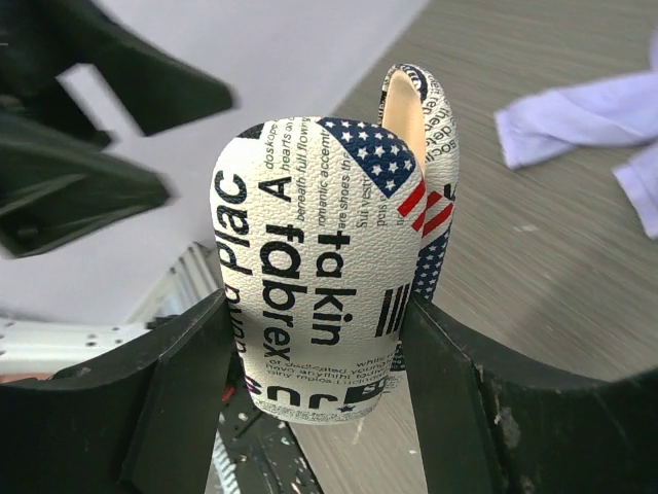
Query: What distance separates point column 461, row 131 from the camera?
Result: Roughly 55.4 centimeters.
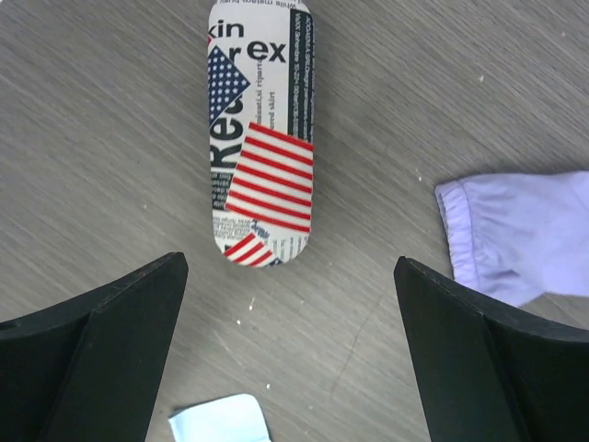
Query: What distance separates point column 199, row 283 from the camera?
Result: Roughly 25.4 centimeters.
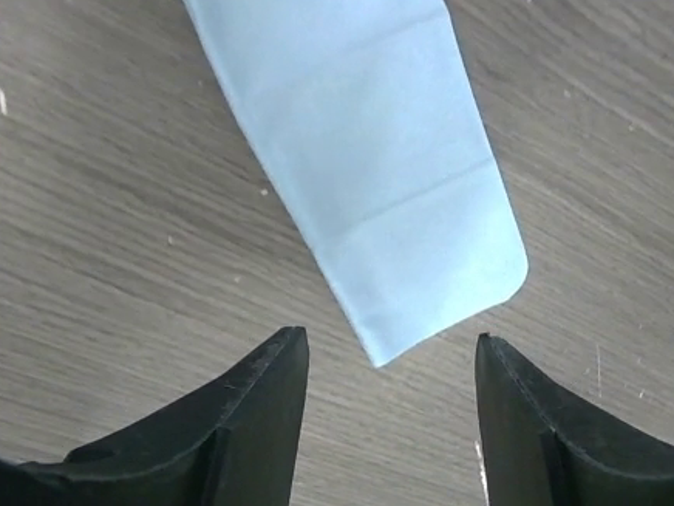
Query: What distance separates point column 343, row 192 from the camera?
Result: Roughly 19.8 centimeters.
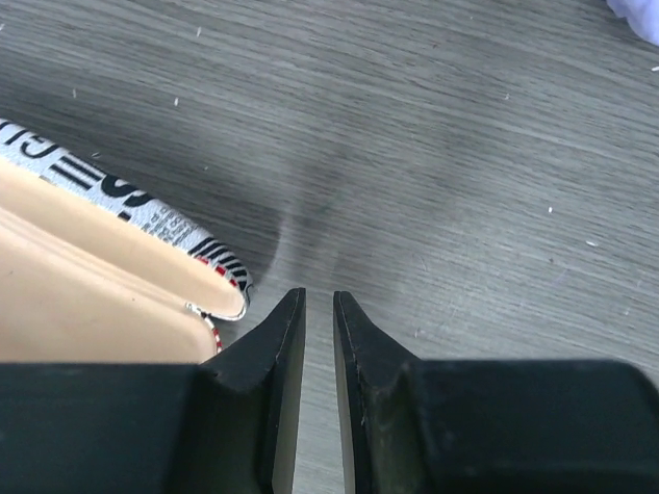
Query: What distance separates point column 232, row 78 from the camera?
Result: Roughly 15.6 centimeters.
